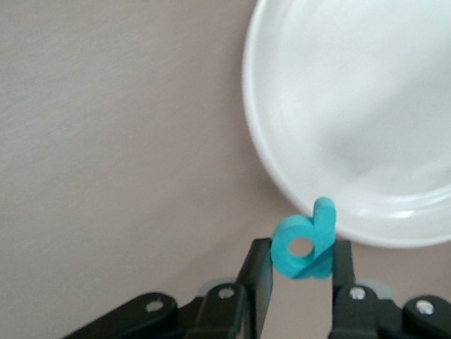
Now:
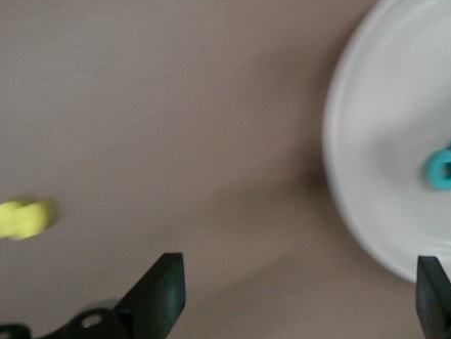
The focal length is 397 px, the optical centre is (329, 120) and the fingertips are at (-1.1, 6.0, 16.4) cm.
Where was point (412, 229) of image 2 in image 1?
[368, 192]
